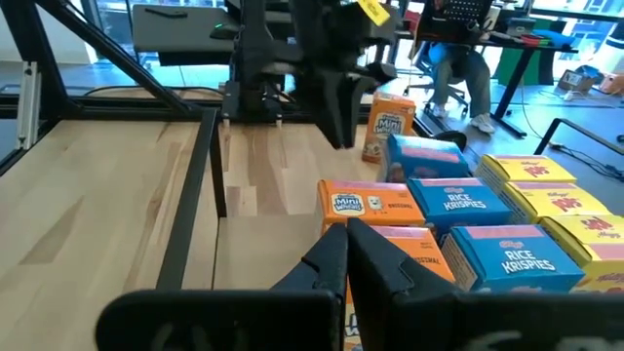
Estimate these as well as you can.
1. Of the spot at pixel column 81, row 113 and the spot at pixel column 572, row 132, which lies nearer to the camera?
The spot at pixel column 81, row 113
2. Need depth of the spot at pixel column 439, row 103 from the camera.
325.7 cm
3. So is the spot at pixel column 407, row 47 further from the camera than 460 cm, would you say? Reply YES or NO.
NO
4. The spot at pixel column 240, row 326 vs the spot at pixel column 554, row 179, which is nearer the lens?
The spot at pixel column 240, row 326
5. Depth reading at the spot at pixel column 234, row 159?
55.6 cm
